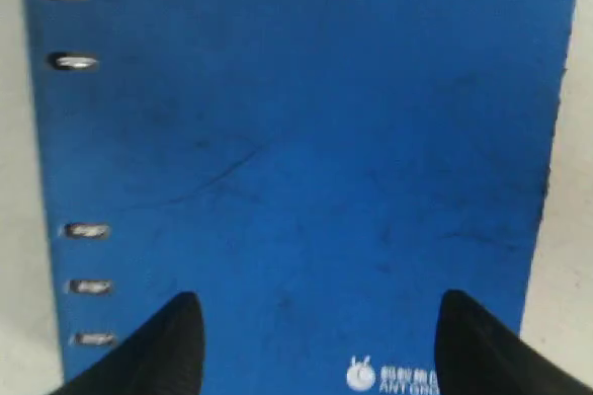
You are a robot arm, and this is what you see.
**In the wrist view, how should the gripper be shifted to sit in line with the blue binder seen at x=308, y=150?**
left by 0.3 cm, up by 2.8 cm

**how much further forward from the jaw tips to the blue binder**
roughly 5.9 cm

